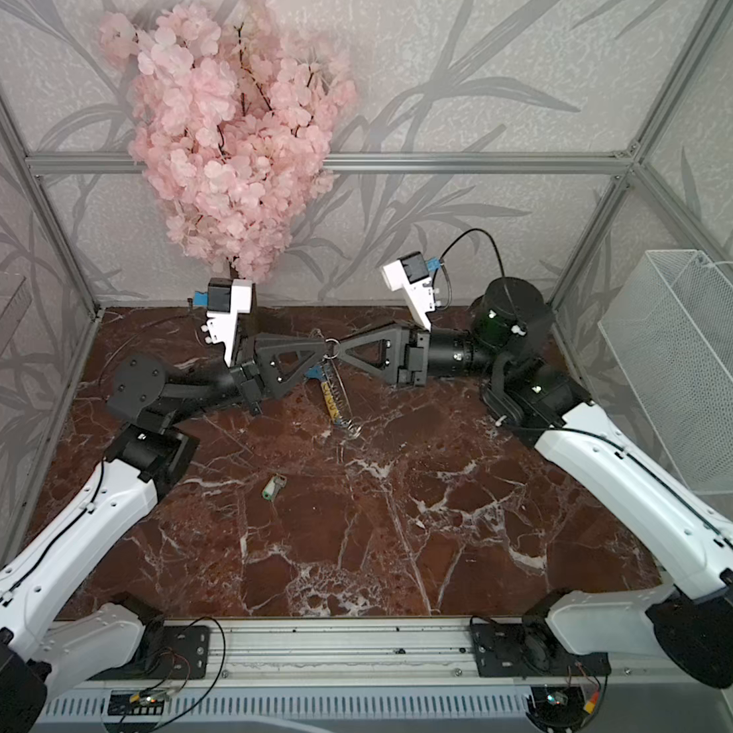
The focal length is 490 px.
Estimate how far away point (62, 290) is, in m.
1.15
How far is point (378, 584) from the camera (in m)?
0.82
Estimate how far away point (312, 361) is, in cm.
55.5
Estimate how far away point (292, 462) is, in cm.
95.9
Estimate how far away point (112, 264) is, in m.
1.18
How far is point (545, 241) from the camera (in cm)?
113.8
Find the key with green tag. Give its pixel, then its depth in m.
(276, 483), 0.928 m
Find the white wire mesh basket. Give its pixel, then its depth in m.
(705, 407), 0.791 m
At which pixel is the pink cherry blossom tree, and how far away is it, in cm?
(232, 149), 76.3 cm
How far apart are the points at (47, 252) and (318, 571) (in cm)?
87.8
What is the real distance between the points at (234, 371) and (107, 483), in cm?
17.3
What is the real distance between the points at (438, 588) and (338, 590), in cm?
16.6
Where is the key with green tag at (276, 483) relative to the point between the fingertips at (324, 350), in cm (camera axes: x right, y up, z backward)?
-7.6, -25.6, -37.2
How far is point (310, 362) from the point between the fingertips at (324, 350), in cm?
2.0
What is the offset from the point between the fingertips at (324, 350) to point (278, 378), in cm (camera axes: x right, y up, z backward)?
-5.2, -3.2, 0.1
